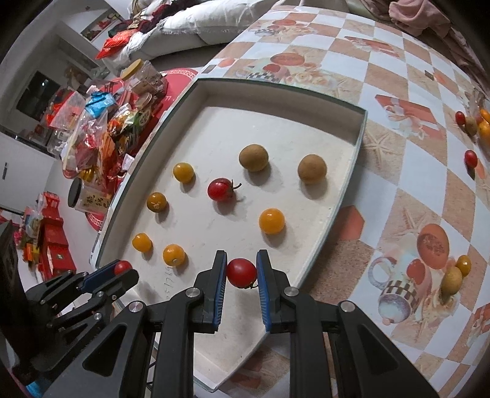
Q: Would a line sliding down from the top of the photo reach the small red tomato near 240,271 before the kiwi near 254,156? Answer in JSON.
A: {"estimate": "no"}
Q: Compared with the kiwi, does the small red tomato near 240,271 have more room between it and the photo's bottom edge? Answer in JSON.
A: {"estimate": "no"}
